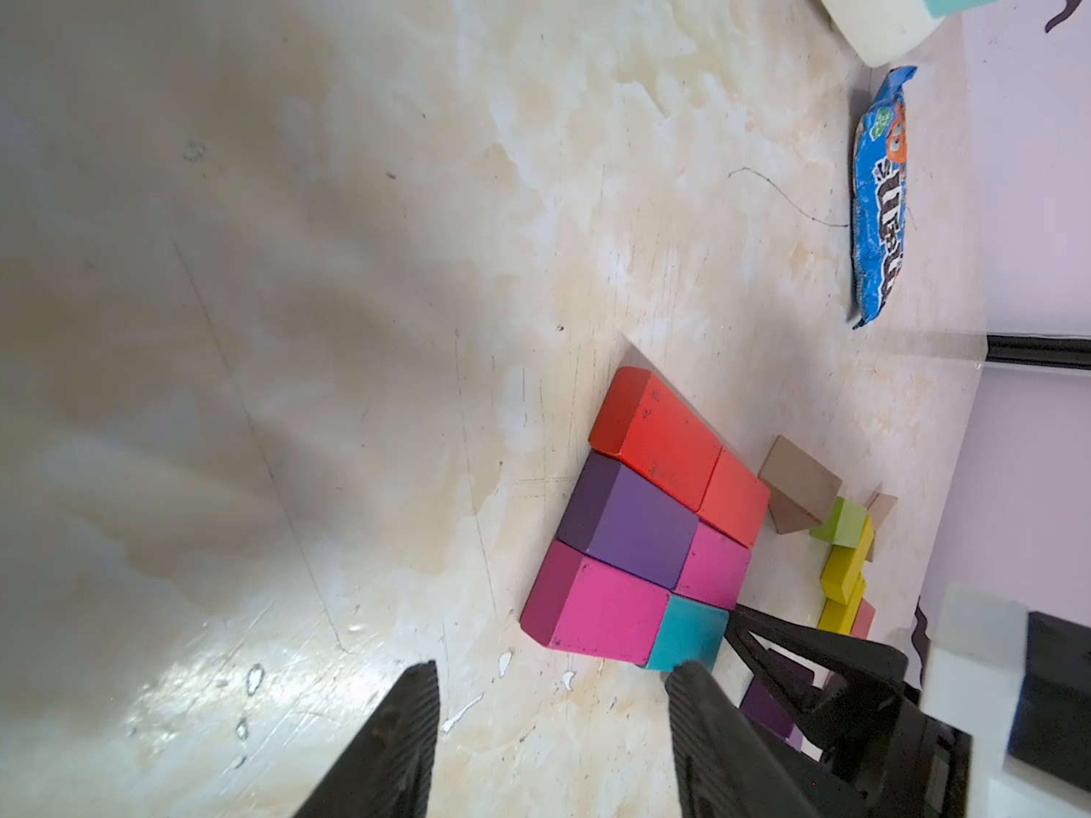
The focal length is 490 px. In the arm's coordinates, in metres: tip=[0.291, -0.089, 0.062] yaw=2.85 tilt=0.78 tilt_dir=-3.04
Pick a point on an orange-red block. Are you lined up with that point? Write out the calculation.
Orange-red block: pixel (647, 431)
Going straight down, the gripper lands at: (422, 588)
Error right in the image ≈ 0.076 m
Error up in the image ≈ 0.032 m
Image right, in the arm's axes = (cos(yaw), sin(yaw)) = (cos(2.85), sin(2.85)) = (-0.958, 0.287)
Image up, in the arm's axes = (-sin(yaw), cos(yaw)) = (-0.287, -0.958)
Move = error right * image right + error up * image up = 0.076 * (-0.958, 0.287) + 0.032 * (-0.287, -0.958) = (-0.082, -0.009) m
Target = tip + move = (0.291, -0.089) + (-0.082, -0.009) = (0.209, -0.098) m
Distance to move = sqrt((-0.082)^2 + (-0.009)^2) = 0.082 m
Lined up (within 0.02 m)? 0.082 >= 0.02, so no
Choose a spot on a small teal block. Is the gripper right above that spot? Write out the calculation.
Small teal block: pixel (691, 628)
Going straight down, the gripper lands at: (422, 588)
Error right in the image ≈ 0.115 m
Error up in the image ≈ -0.055 m
Image right, in the arm's axes = (cos(yaw), sin(yaw)) = (cos(2.85), sin(2.85)) = (-0.958, 0.287)
Image up, in the arm's axes = (-sin(yaw), cos(yaw)) = (-0.287, -0.958)
Move = error right * image right + error up * image up = 0.115 * (-0.958, 0.287) + (-0.055) * (-0.287, -0.958) = (-0.094, 0.086) m
Target = tip + move = (0.291, -0.089) + (-0.094, 0.086) = (0.197, -0.003) m
Distance to move = sqrt((-0.094)^2 + 0.086^2) = 0.127 m
Lined up (within 0.02 m)? 0.127 >= 0.02, so no
